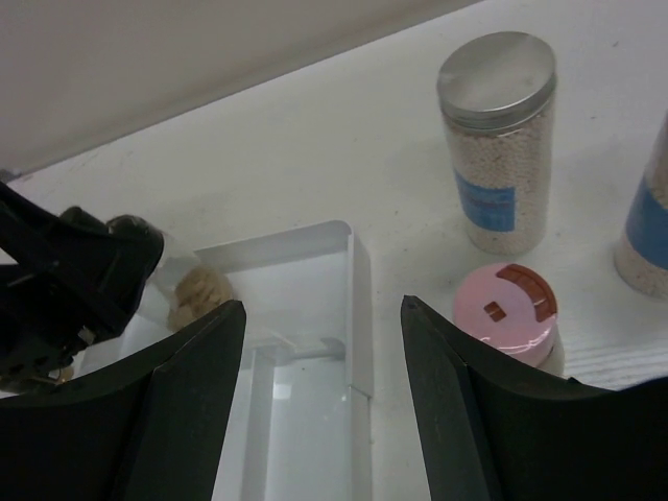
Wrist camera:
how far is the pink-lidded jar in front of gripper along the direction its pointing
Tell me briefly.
I'd say 2.4 centimeters.

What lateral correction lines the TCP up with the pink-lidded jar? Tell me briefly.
8.4 centimeters to the right.

